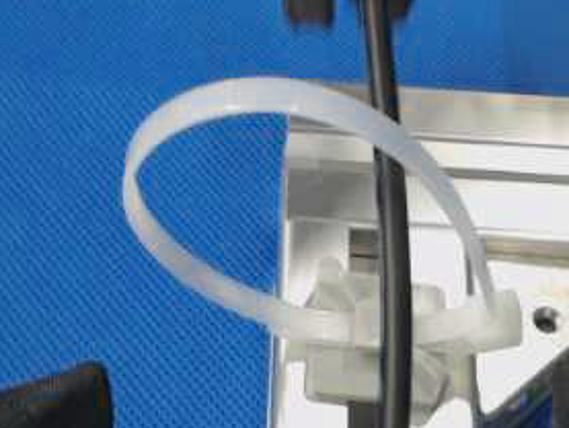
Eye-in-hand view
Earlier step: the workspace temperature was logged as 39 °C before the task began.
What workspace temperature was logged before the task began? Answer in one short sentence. The logged workspace temperature was 39 °C.
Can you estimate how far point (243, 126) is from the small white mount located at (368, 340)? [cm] In the real scene, the small white mount located at (368, 340) and point (243, 126) are separated by 7.6 centimetres, point to point.
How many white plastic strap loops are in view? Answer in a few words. Just one loop.
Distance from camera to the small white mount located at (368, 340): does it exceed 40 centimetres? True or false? false
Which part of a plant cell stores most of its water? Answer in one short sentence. The central vacuole stores most of a plant cell's water.
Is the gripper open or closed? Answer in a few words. It is open.
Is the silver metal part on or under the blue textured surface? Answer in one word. On
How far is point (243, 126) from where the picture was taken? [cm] The depth at point (243, 126) is 25.0 centimetres.
